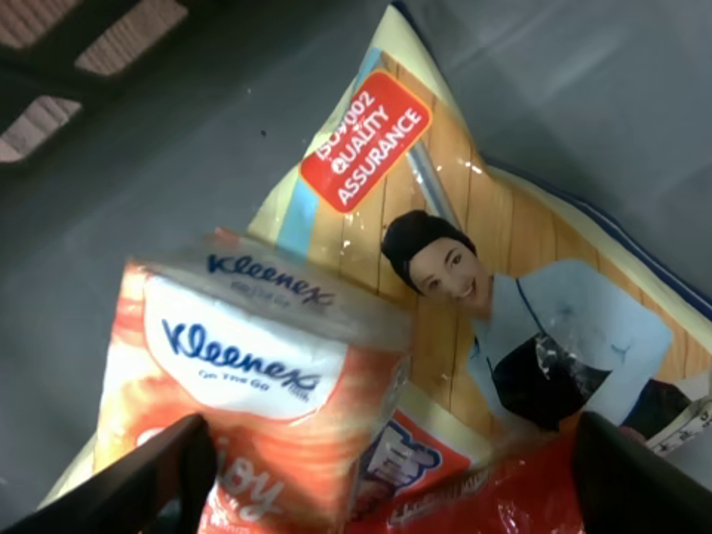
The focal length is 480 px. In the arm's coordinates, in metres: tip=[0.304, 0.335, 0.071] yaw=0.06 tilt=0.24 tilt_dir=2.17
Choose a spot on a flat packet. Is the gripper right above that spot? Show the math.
Flat packet: at (542, 297)
Spot straight below the gripper: (389, 438)
Error right in the picture ≈ 0.031 m
Error up in the picture ≈ 0.025 m
Picture right, in the arm's axes = (cos(yaw), sin(yaw)) = (cos(0.06), sin(0.06)) = (0.998, 0.060)
Picture up, in the arm's axes = (-sin(yaw), cos(yaw)) = (-0.060, 0.998)
Move = error right × picture right + error up × picture up = 0.031 × (0.998, 0.060) + 0.025 × (-0.060, 0.998) = (0.029, 0.027) m
Target = tip + move = (0.304, 0.335) + (0.029, 0.027) = (0.333, 0.362) m
Distance to move = √(0.029² + 0.027²) = 0.040 m
Lined up (within 0.02 m)? 0.040 ≥ 0.02, so no
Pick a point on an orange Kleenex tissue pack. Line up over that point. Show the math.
Orange Kleenex tissue pack: at (252, 370)
Spot straight below the gripper: (389, 438)
Error right in the picture ≈ -0.023 m
Error up in the picture ≈ 0.017 m
Picture right, in the arm's axes = (cos(yaw), sin(yaw)) = (cos(0.06), sin(0.06)) = (0.998, 0.060)
Picture up, in the arm's axes = (-sin(yaw), cos(yaw)) = (-0.060, 0.998)
Move = error right × picture right + error up × picture up = -0.023 × (0.998, 0.060) + 0.017 × (-0.060, 0.998) = (-0.024, 0.016) m
Target = tip + move = (0.304, 0.335) + (-0.024, 0.016) = (0.280, 0.351) m
Distance to move = √((-0.024)² + 0.016²) = 0.029 m
Lined up to begin with (within 0.02 m)? 0.029 ≥ 0.02, so no
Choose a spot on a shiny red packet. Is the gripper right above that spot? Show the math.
Shiny red packet: at (496, 497)
Spot straight below the gripper: (389, 438)
Error right in the picture ≈ 0.023 m
Error up in the picture ≈ -0.019 m
Picture right, in the arm's axes = (cos(yaw), sin(yaw)) = (cos(0.06), sin(0.06)) = (0.998, 0.060)
Picture up, in the arm's axes = (-sin(yaw), cos(yaw)) = (-0.060, 0.998)
Move = error right × picture right + error up × picture up = 0.023 × (0.998, 0.060) + (-0.019) × (-0.060, 0.998) = (0.024, -0.018) m
Target = tip + move = (0.304, 0.335) + (0.024, -0.018) = (0.328, 0.317) m
Distance to move = √(0.024² + (-0.018)²) = 0.030 m
Lined up (within 0.02 m)? 0.030 ≥ 0.02, so no
